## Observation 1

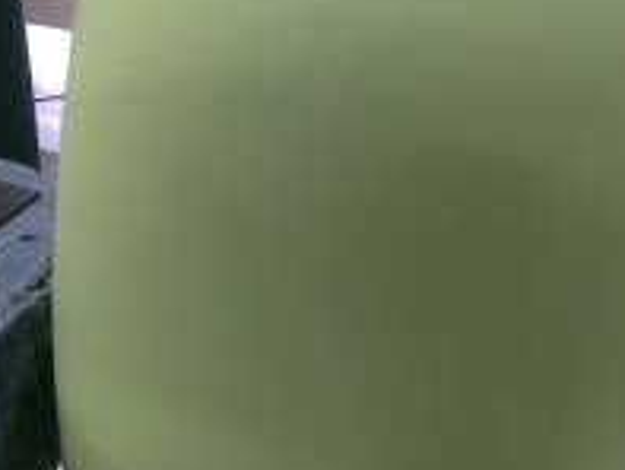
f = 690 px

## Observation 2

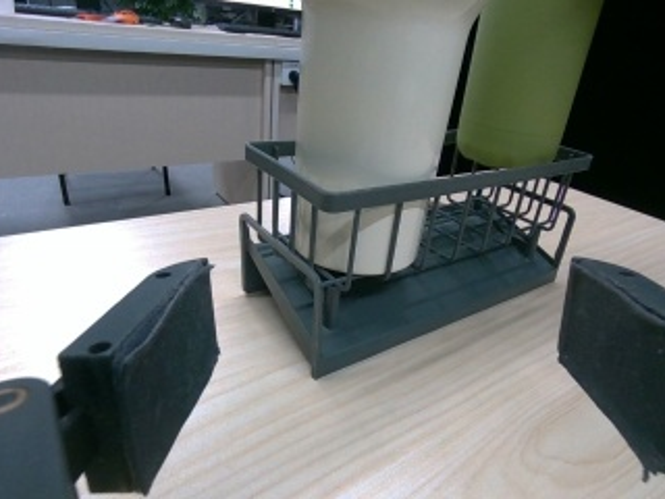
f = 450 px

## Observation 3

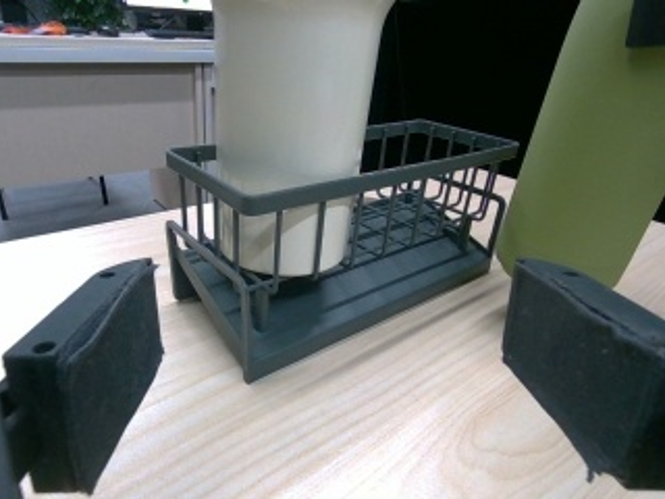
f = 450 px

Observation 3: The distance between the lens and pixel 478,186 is 0.616 m.
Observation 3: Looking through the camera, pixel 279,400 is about 0.231 m away.
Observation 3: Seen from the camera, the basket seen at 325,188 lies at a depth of 0.218 m.
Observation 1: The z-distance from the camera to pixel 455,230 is 0.057 m.
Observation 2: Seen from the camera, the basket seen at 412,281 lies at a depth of 0.298 m.
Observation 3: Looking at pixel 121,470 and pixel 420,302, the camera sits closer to pixel 121,470.
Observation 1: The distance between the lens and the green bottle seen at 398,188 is 0.056 m.
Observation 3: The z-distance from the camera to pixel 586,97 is 0.229 m.
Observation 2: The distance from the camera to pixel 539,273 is 0.343 m.
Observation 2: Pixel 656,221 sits 0.538 m from the camera.
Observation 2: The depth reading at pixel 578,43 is 0.262 m.
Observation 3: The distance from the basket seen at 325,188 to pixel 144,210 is 1.971 m.
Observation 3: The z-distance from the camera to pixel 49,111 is 1.253 m.
